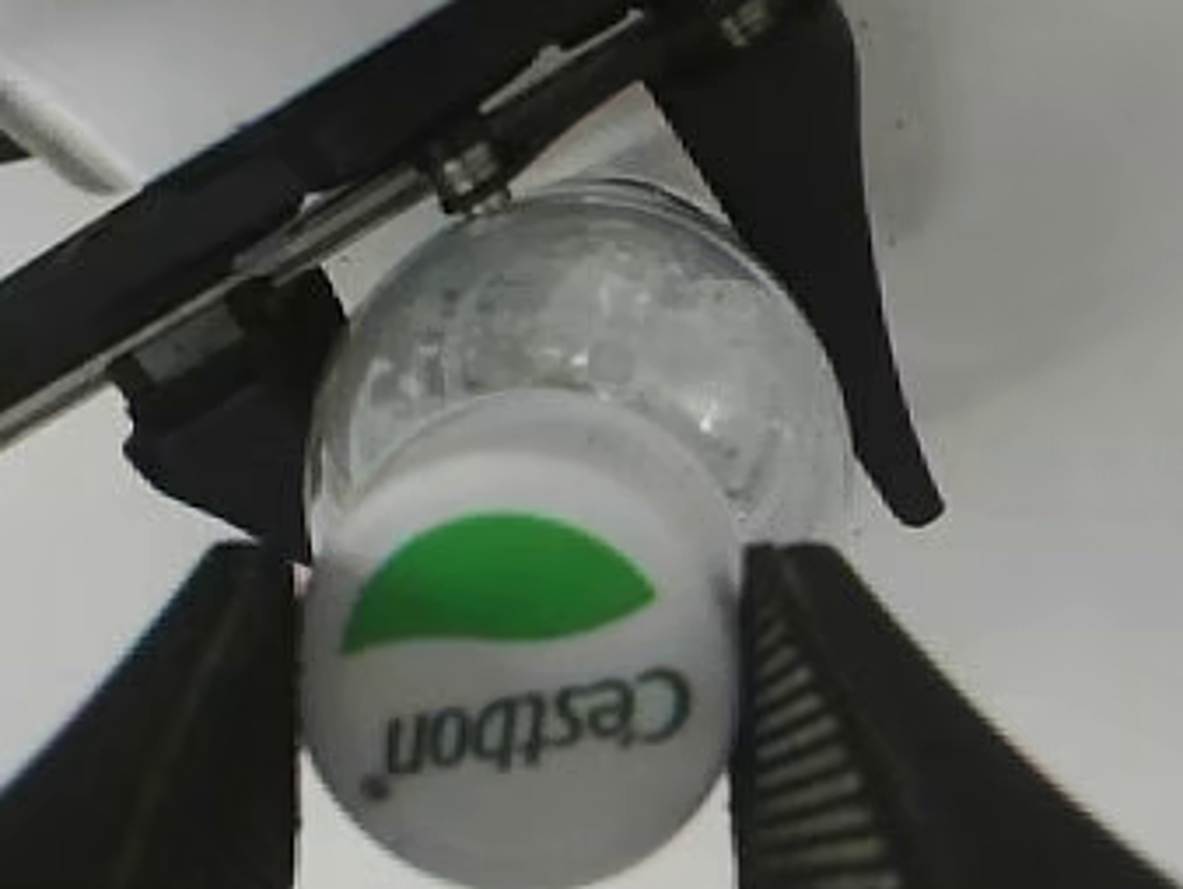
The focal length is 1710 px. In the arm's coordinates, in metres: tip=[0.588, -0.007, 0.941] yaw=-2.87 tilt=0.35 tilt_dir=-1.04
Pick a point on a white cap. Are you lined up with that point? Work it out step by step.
White cap: pixel (512, 691)
Spot straight below the gripper: (523, 677)
Error right in the picture ≈ 0.000 m
Error up in the picture ≈ 0.003 m
Picture right, in the arm's axes = (cos(yaw), sin(yaw)) = (cos(-2.87), sin(-2.87)) = (-0.963, -0.268)
Picture up, in the arm's axes = (-sin(yaw), cos(yaw)) = (0.268, -0.963)
Move = error right × picture right + error up × picture up = 0.000 × (-0.963, -0.268) + 0.003 × (0.268, -0.963) = (0.001, -0.003) m
New position = tip + move = (0.588, -0.007) + (0.001, -0.003) = (0.589, -0.010) m
Length of the move = √(0.001² + (-0.003)²) = 0.003 m
Lined up (within 0.02 m)? 0.003 < 0.02, so yes
